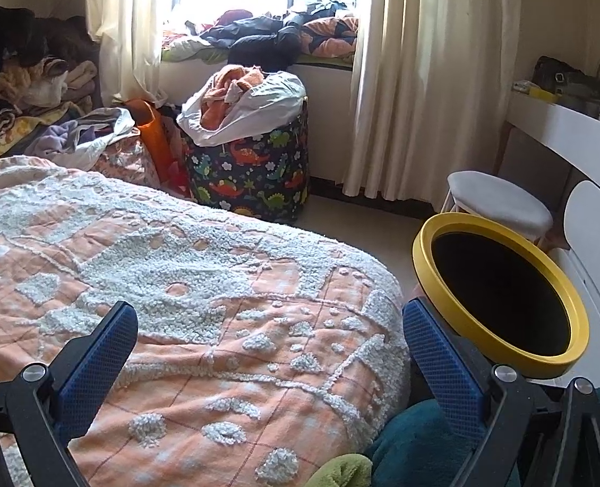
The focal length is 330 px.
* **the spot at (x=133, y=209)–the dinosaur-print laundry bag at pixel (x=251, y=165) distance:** 78.8 cm.
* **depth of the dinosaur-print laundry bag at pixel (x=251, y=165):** 114.3 cm.
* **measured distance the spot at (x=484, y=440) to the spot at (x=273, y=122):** 112.4 cm.
